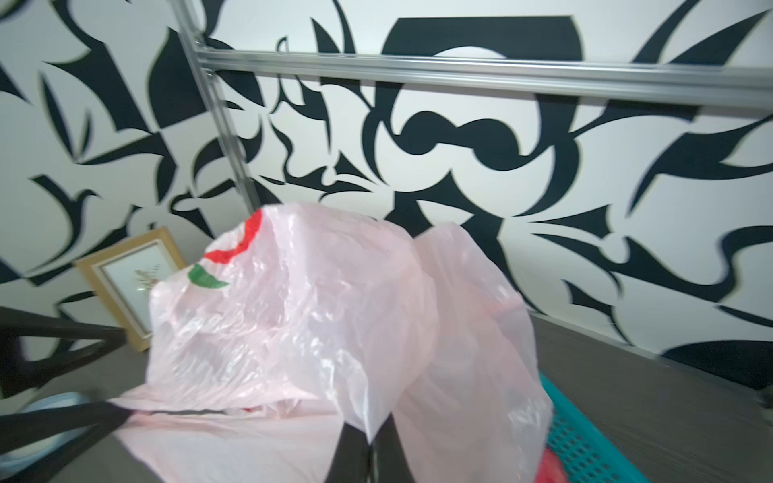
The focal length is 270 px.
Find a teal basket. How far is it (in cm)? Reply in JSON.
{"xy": [592, 458], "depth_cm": 33.6}
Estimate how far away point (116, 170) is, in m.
0.56
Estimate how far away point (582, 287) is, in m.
0.51
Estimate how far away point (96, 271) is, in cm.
48.9
